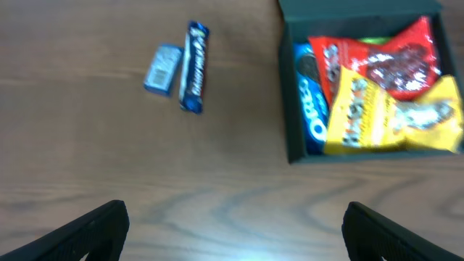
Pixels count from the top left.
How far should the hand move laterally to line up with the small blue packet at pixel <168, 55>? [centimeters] 10.1 centimeters to the left.
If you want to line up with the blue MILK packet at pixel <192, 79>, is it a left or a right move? Going by the photo, left.
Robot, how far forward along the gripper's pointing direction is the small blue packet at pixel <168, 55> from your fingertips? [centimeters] Around 30.6 centimeters forward.
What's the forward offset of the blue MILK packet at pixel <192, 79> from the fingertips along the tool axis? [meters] The blue MILK packet at pixel <192, 79> is 0.278 meters ahead.
